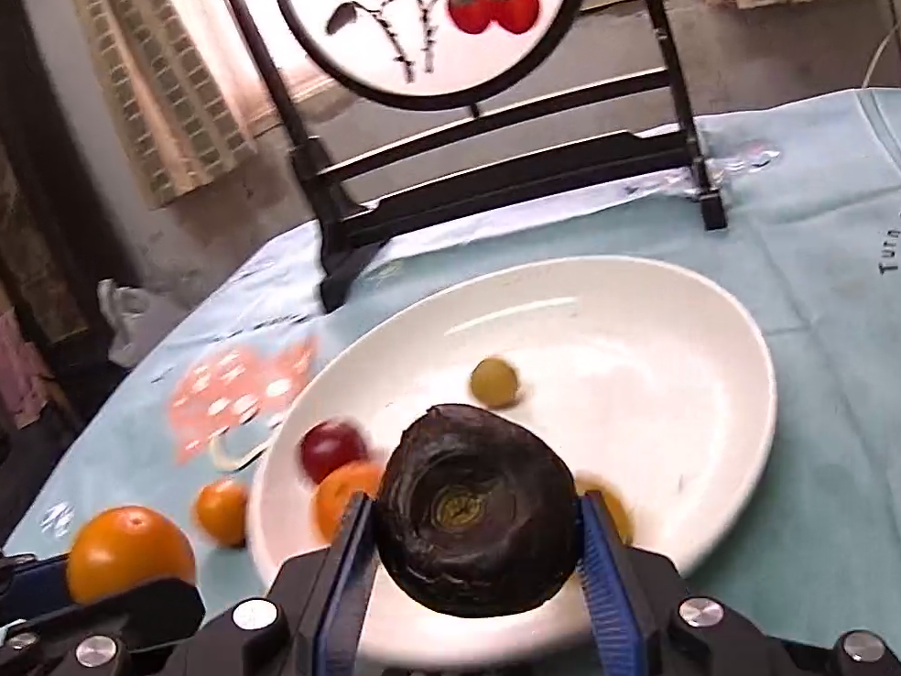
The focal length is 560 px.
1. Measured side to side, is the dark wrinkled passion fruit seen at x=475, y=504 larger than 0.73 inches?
yes
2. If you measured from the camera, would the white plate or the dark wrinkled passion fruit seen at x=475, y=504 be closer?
the dark wrinkled passion fruit
